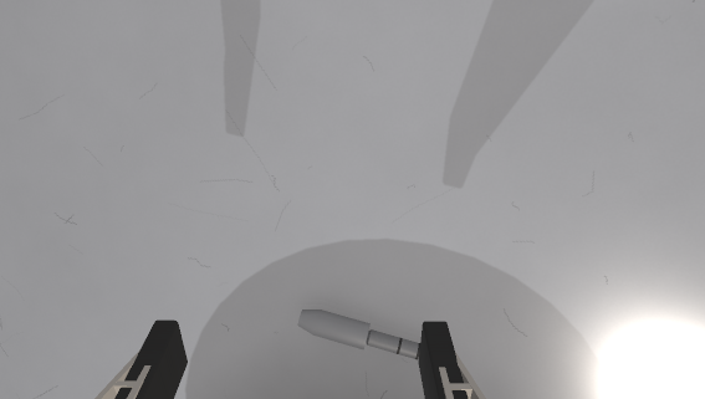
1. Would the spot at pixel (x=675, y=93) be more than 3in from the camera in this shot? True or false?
true
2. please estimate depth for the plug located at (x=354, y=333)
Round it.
That's 0.18m.
